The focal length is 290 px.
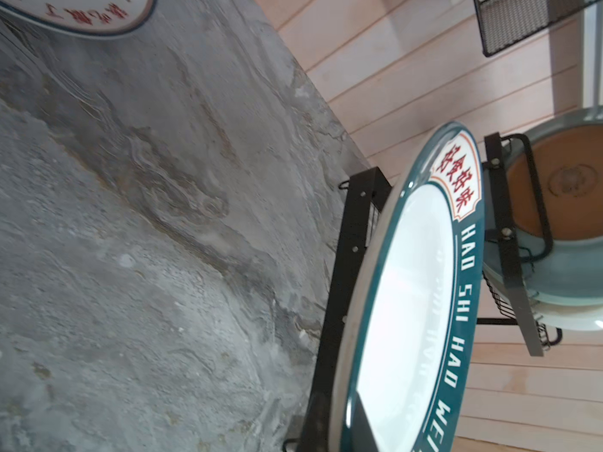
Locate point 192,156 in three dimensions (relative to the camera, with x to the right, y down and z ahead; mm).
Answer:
(-107, -64, 311)

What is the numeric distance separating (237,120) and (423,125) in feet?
1.21

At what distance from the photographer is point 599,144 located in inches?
10.38

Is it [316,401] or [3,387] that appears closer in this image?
[316,401]

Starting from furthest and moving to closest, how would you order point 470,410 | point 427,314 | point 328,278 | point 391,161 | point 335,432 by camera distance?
1. point 470,410
2. point 391,161
3. point 328,278
4. point 427,314
5. point 335,432

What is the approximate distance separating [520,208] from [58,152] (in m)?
0.41

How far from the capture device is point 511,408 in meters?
0.68

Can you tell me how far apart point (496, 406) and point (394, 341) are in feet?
2.72

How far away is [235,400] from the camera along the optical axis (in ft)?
0.95

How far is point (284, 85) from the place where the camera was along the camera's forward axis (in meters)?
0.45

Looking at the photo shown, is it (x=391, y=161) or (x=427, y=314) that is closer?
(x=427, y=314)

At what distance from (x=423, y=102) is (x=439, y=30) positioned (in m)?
0.11

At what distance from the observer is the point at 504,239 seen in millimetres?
277

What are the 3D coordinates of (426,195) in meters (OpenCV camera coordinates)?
(0.063, -0.014, 0.140)

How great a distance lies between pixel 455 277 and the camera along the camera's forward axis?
184 mm

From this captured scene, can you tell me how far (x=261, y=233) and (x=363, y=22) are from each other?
338 mm

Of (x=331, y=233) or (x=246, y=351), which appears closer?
(x=246, y=351)

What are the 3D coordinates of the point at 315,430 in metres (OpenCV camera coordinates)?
(0.004, 0.050, 0.072)

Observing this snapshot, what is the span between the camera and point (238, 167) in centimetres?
35.1

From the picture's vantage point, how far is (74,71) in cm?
25.3

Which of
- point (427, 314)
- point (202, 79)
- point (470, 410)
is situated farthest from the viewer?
point (470, 410)

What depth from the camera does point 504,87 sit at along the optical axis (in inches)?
18.17

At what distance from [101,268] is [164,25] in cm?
23.4
